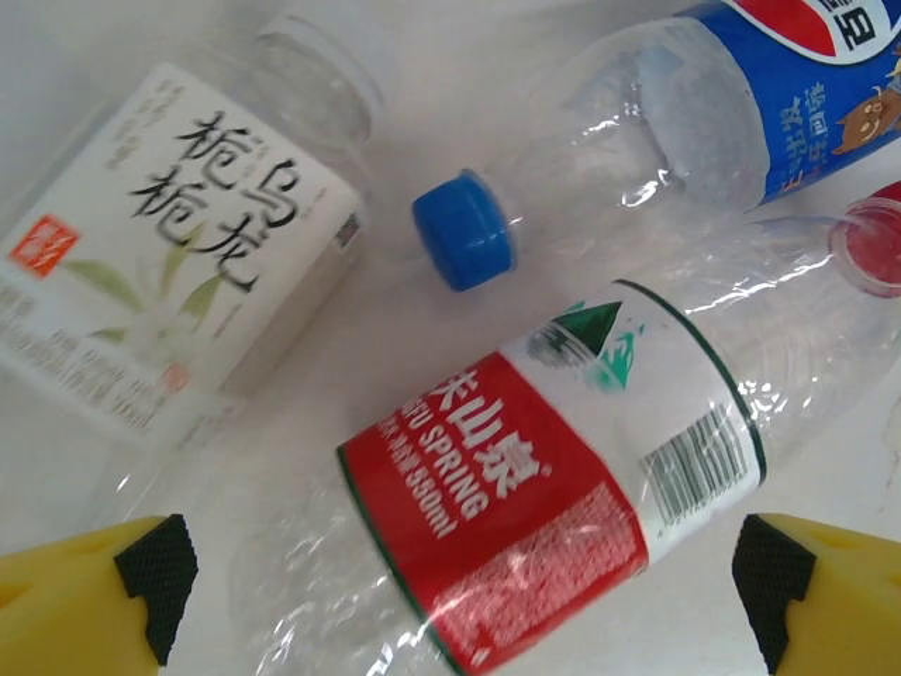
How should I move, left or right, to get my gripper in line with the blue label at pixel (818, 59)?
My answer: right.
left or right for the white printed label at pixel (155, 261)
Left!
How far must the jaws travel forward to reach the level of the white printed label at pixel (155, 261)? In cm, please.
Still 5.3 cm.
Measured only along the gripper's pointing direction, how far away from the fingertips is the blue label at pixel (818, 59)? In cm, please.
Close to 9.9 cm.
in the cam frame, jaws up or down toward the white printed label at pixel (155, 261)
Head up to aim at the white printed label at pixel (155, 261).
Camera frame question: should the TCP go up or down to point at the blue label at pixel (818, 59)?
That's a move up.
